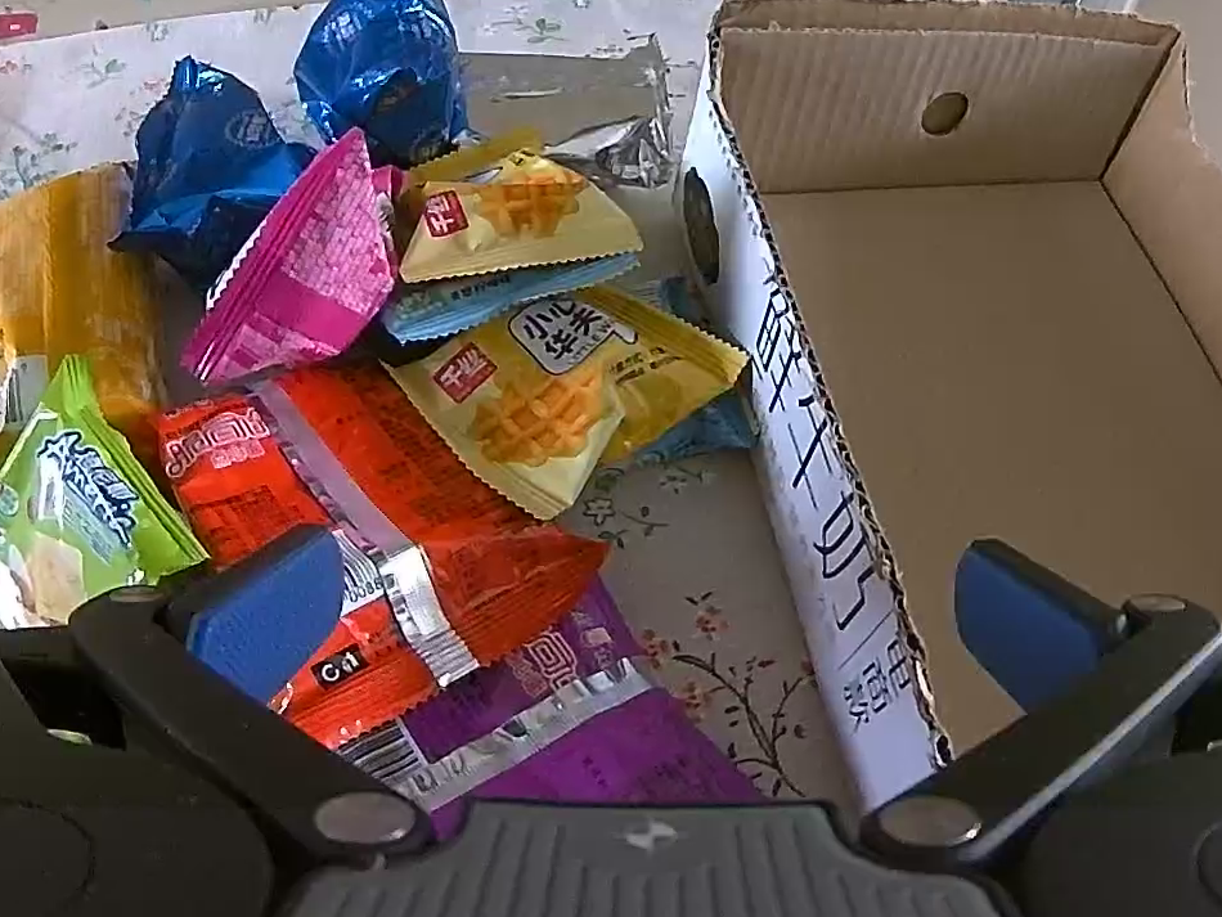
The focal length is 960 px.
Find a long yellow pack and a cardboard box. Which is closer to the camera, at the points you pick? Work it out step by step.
Long yellow pack: at (566, 382), depth ≈ 24.9 cm
Cardboard box: at (1032, 324), depth ≈ 31.6 cm
Compare the depths: 24.9 < 31.6
Closer to the camera: long yellow pack
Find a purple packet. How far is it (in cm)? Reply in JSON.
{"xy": [566, 719], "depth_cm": 20.0}
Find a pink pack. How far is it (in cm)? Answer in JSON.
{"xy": [309, 278], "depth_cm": 21.5}
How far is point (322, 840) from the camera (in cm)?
5.3
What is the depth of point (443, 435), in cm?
23.9
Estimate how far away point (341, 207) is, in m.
0.215
